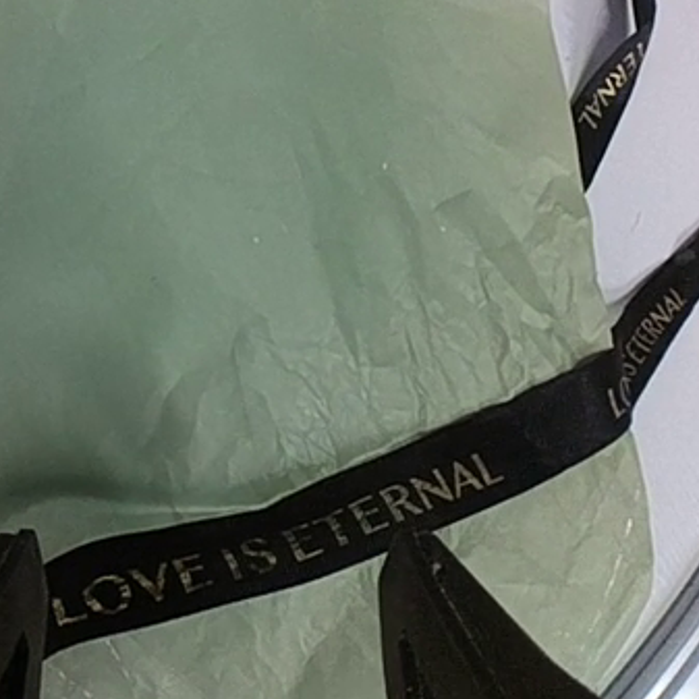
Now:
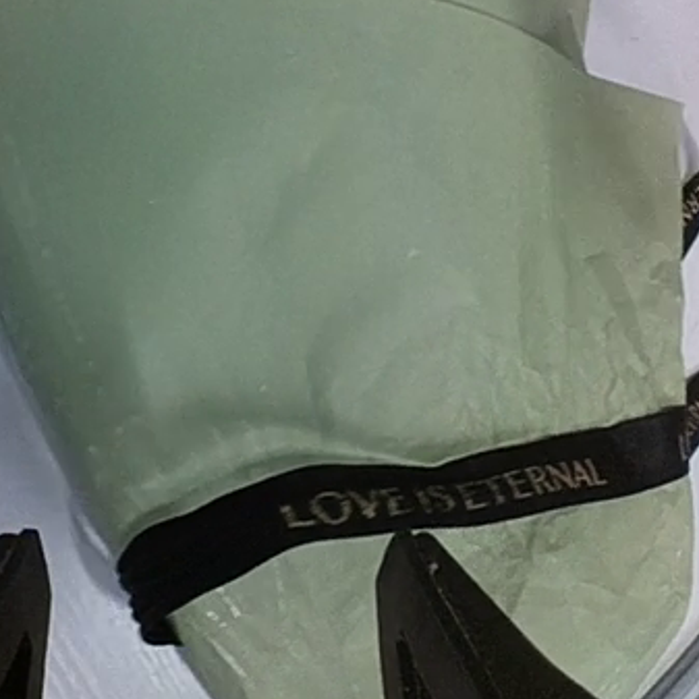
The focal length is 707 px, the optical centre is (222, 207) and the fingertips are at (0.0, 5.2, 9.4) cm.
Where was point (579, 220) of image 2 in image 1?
[418, 163]
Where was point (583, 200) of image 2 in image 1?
[420, 136]
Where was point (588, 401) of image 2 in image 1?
[471, 378]
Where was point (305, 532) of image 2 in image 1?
[83, 627]
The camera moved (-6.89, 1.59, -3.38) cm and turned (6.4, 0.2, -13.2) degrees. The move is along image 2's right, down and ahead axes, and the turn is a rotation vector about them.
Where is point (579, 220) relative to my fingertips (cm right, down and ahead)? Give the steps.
Same point in image 1: (418, 163)
Lens distortion: too large to triangulate
Estimated depth ≈ 21.0 cm
Right of the camera ≈ 11.6 cm
Down from the camera ≈ 0.5 cm
From the fingertips = (right, down, depth) − fingertips = (11.6, 0.5, 21.0) − (0.0, 5.2, 9.4) = (11.6, -4.7, 11.6) cm
Between the fingers? no
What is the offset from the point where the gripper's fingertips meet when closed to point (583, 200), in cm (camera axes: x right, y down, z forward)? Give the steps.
Same point in image 1: (420, 136)
Lens distortion: too large to triangulate
Estimated depth ≈ 21.2 cm
Right of the camera ≈ 11.9 cm
Down from the camera ≈ -0.2 cm
From the fingertips = (right, down, depth) − fingertips = (11.9, -0.2, 21.2) − (0.0, 5.2, 9.4) = (11.9, -5.4, 11.8) cm
Between the fingers? no
